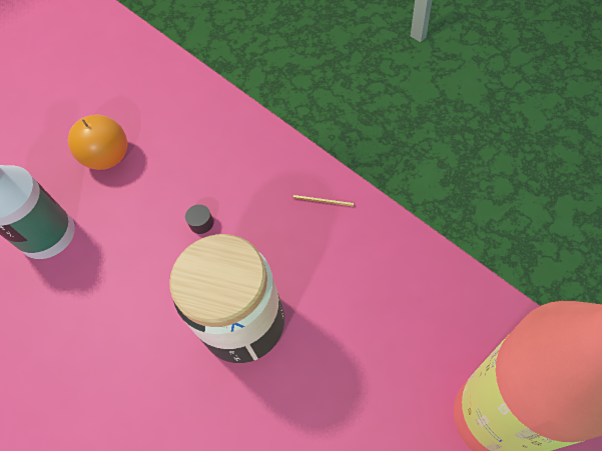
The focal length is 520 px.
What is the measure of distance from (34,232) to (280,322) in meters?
0.260

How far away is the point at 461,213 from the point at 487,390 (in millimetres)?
1245

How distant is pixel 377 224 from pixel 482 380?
22.8cm

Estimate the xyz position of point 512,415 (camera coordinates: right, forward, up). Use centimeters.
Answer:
(13.0, 31.3, -11.7)

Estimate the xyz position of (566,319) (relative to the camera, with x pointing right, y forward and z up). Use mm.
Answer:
(138, 264, -49)

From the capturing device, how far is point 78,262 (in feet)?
1.832

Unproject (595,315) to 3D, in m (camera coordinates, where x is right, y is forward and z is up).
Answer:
(0.141, 0.242, -0.043)

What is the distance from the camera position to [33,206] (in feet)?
1.662

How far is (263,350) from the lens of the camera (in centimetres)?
47.6

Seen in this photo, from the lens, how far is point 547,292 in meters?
1.389

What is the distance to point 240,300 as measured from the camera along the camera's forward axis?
1.300 ft

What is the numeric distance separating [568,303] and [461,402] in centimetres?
17.1

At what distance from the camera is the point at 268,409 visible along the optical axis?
0.469 metres

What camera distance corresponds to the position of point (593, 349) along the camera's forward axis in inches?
9.47

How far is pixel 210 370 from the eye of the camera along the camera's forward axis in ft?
1.611

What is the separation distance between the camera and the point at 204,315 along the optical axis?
0.393 m
